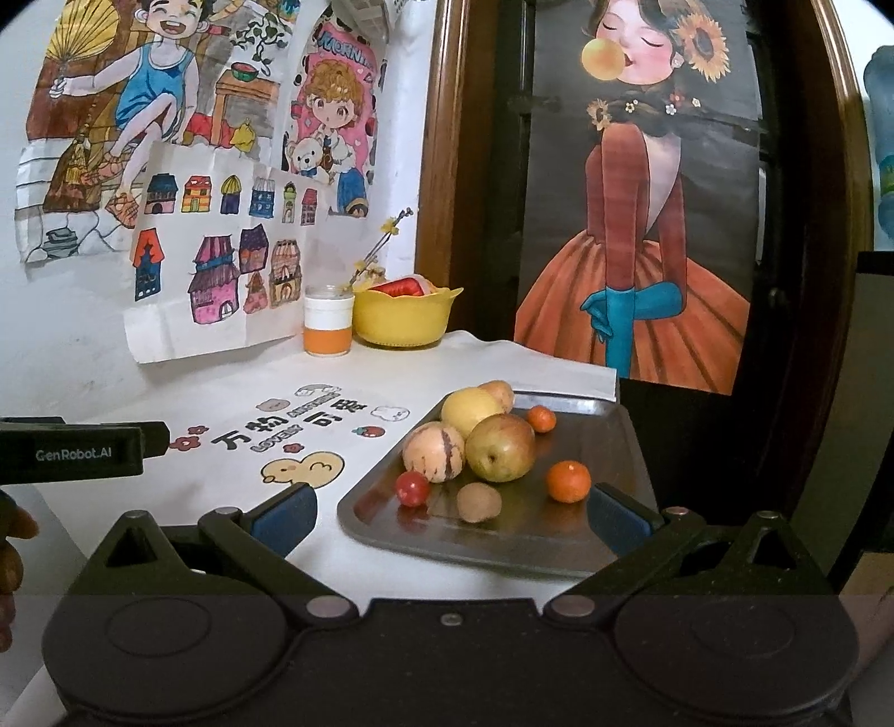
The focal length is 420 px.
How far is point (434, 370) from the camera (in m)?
0.614
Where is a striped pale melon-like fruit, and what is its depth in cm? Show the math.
Position in the image: (436, 448)
Edge pixels: (409, 437), (463, 466)
Size in pixels = sqrt((463 - 409)**2 + (466 - 437)**2) = 61 px
Actual size ~ 4.5 cm
Depth = focal length * actual size / size in pixels = 420 * 4.5 / 61 = 31.0 cm
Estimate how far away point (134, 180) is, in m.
0.316
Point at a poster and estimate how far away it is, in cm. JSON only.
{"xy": [641, 213], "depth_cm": 85.5}
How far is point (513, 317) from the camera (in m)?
1.027
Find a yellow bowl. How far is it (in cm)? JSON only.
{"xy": [405, 321], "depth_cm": 67.1}
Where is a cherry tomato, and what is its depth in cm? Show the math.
Position in the image: (411, 488)
Edge pixels: (412, 471), (412, 507)
Size in pixels = 507 - 471 = 36 px
Actual size ~ 2.5 cm
Depth = focal length * actual size / size in pixels = 420 * 2.5 / 36 = 29.2 cm
